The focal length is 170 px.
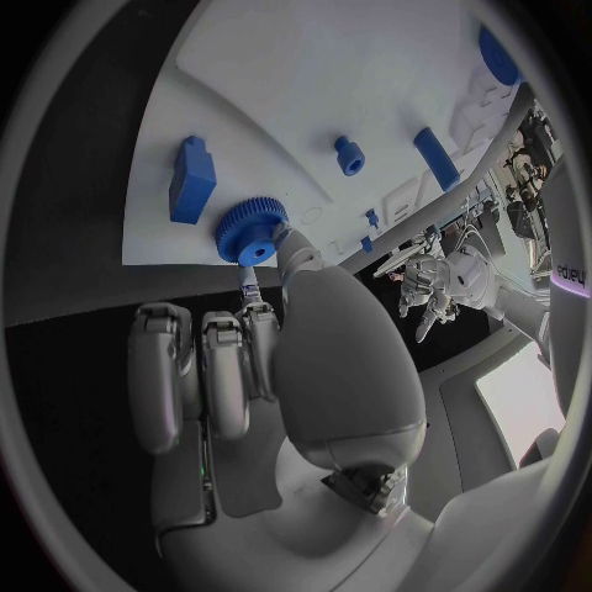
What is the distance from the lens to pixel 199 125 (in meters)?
0.055

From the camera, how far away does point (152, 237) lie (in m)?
0.095

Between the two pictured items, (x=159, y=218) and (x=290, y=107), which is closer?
(x=290, y=107)

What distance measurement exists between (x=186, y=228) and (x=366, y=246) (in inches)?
11.56

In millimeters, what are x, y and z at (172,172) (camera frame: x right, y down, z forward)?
(-64, -53, 67)

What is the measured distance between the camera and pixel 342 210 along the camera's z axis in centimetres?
17.4

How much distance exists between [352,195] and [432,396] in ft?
8.990

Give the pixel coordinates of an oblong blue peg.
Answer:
(433,156)

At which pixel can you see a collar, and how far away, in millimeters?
(349, 153), 77 millimeters

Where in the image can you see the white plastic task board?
(285, 86)

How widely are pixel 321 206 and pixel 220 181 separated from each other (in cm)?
10.1

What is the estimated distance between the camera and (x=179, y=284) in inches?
6.90

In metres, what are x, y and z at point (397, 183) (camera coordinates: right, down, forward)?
(0.125, -0.105, 0.155)

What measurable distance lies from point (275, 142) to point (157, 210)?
0.081 meters

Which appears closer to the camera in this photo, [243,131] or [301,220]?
[243,131]

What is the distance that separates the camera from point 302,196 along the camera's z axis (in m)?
0.133

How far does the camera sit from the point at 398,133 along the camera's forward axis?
85 millimetres

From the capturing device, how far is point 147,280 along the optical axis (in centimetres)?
13.9

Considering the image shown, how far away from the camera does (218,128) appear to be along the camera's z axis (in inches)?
2.42

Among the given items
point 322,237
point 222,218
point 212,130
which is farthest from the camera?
point 322,237
